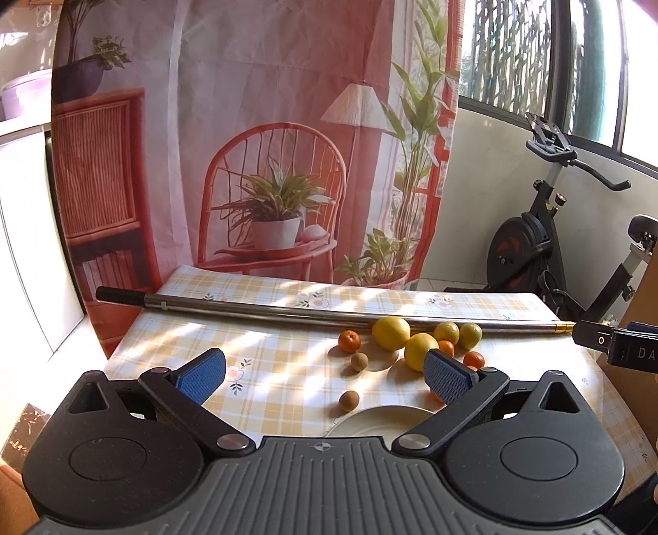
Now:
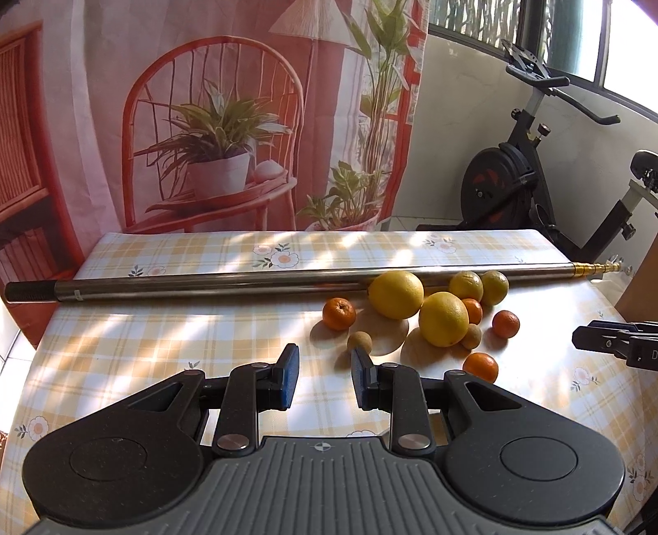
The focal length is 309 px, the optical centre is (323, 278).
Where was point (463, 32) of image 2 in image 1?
[495, 104]
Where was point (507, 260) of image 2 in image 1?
[494, 317]
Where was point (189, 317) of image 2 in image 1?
[247, 332]
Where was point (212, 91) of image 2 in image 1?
[274, 167]
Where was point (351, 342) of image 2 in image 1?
[354, 360]
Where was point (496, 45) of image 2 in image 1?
[525, 116]
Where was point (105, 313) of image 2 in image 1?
[184, 321]
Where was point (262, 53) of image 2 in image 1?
[315, 137]
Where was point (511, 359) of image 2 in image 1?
hidden
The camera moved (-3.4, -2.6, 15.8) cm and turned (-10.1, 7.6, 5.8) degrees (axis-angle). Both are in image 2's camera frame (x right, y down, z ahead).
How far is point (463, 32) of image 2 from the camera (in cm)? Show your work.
Match in image 1: (495, 104)
Lens distortion: too large to triangulate
Estimated depth: about 105.6 cm
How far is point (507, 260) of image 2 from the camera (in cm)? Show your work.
Match in image 1: (494, 317)
Lens distortion: too large to triangulate
Estimated depth: about 47.1 cm
